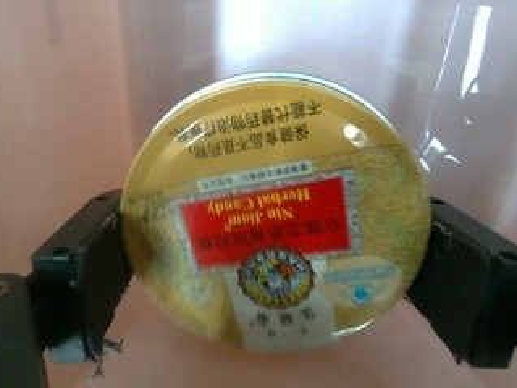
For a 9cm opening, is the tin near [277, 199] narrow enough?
yes
